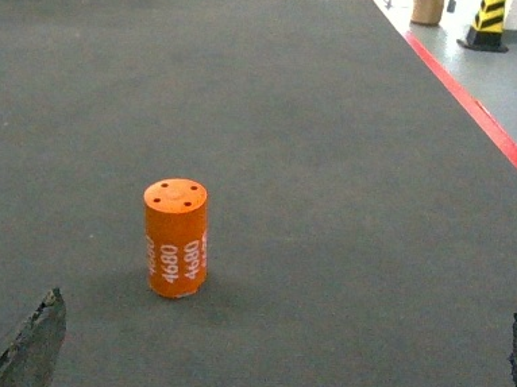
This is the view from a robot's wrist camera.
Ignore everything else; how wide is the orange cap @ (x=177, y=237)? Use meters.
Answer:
0.043
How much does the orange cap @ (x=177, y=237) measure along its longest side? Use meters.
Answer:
0.086
